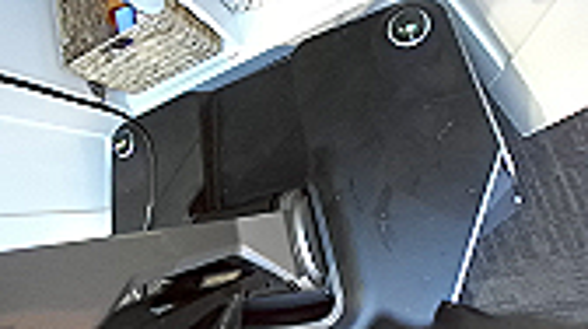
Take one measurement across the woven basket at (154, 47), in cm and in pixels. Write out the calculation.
Actual size ≈ 38.0 cm
Edge pixels: (61, 47), (218, 47)
Apparent size = 218 - 61 = 157 px
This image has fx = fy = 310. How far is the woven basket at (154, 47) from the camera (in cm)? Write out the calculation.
Depth = focal length * actual size / apparent size = 310 * 38.0 / 157 = 75.0 cm
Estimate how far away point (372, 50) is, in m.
0.44
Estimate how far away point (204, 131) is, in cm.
54.9
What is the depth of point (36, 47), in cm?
69.2
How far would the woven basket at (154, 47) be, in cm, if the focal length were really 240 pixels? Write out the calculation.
Depth = focal length * actual size / apparent size = 240 * 38.0 / 157 = 58.1 cm
